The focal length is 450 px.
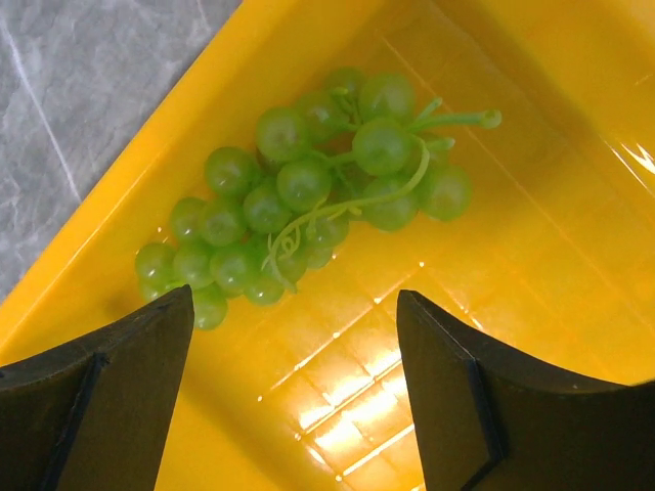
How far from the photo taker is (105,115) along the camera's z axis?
200 millimetres

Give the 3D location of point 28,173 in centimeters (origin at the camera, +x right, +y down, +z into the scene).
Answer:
(-14.9, -3.6, 21.4)

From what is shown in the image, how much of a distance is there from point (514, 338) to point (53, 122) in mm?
232

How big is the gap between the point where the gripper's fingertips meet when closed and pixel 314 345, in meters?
0.066

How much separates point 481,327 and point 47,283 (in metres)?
0.171

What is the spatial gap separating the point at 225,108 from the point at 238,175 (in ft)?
0.094

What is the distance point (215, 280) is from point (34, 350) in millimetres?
82

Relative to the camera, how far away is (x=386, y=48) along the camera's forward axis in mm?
174

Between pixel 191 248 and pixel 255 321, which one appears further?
pixel 255 321

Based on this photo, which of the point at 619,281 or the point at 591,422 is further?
the point at 619,281

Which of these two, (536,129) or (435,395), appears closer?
(435,395)

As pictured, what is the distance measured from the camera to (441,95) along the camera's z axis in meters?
0.174

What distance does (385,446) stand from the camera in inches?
8.49

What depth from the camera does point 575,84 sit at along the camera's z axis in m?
0.155

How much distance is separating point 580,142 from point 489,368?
0.126 m

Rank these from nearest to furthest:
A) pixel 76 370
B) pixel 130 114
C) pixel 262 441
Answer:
pixel 76 370 → pixel 130 114 → pixel 262 441

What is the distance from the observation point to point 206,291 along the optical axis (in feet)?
0.577

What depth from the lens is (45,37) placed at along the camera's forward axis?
19.6 centimetres

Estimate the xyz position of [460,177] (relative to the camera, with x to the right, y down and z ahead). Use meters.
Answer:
(0.046, -0.023, 0.155)

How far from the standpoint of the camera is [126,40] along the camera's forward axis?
190 millimetres

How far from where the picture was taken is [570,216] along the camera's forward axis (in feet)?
0.580

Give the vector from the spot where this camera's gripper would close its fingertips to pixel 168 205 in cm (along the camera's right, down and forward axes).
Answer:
(-5.0, -3.3, 1.9)

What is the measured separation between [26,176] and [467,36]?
0.213 metres

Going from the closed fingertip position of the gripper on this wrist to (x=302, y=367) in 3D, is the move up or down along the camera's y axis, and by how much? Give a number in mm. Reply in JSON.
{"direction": "down", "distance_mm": 40}

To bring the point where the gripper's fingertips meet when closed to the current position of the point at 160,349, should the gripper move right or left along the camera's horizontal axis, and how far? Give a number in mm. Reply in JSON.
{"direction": "left", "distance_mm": 34}

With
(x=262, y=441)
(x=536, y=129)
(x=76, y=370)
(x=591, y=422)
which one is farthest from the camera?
(x=262, y=441)

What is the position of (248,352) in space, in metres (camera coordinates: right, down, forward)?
(-0.039, 0.052, 0.214)
